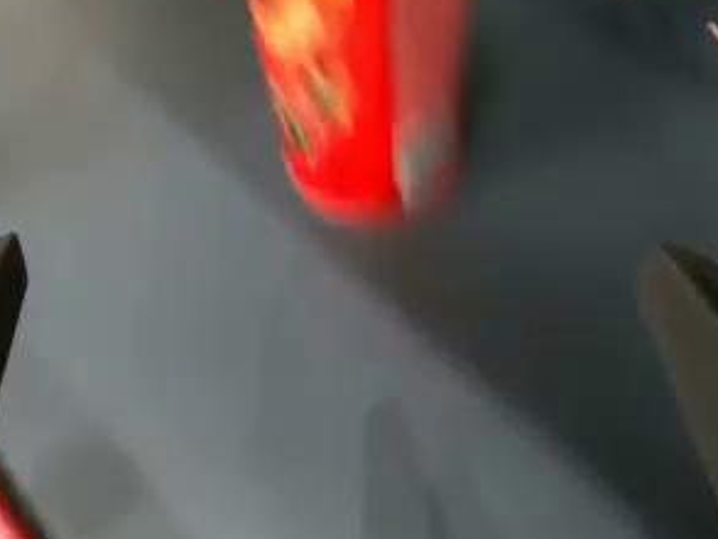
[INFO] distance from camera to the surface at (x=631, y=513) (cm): 25.6
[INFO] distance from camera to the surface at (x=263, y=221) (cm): 32.6
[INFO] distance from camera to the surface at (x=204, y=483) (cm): 27.1
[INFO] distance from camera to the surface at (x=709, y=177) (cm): 31.7
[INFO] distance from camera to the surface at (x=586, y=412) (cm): 27.4
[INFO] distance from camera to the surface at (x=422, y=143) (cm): 28.5
